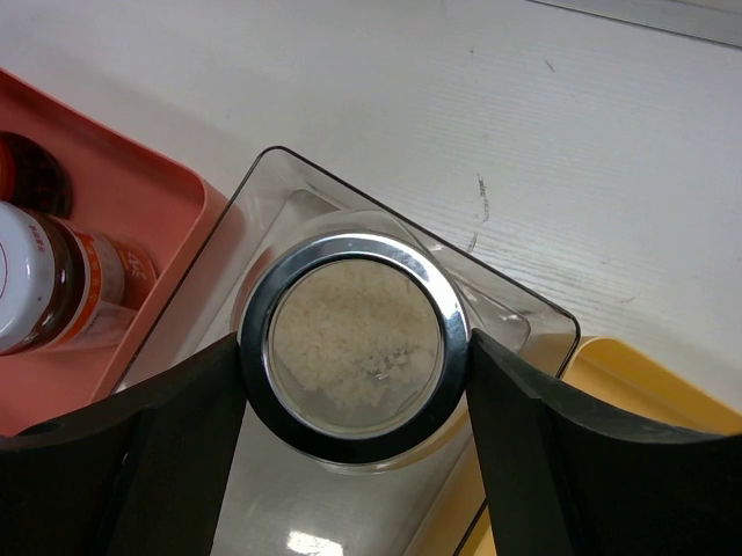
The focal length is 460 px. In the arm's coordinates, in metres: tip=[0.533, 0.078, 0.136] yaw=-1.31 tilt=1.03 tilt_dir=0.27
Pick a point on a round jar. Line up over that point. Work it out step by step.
Round jar: at (75, 284)
Spot straight below the gripper: (357, 340)
Gap right in the image ~ -0.116 m
Gap up in the image ~ 0.025 m
Image right, in the arm's axes = (cos(yaw), sin(yaw)) = (cos(-1.31), sin(-1.31)) = (0.258, -0.966)
Image up, in the arm's axes = (-sin(yaw), cos(yaw)) = (0.966, 0.258)
Move = gap right * image right + gap up * image up = -0.116 * (0.258, -0.966) + 0.025 * (0.966, 0.258) = (-0.006, 0.119) m
Goal = tip + move = (0.533, 0.078) + (-0.006, 0.119) = (0.527, 0.197) m
Distance to move = sqrt((-0.006)**2 + 0.119**2) = 0.119 m
Lined up before the move (within 0.02 m)? 0.119 >= 0.02, so no
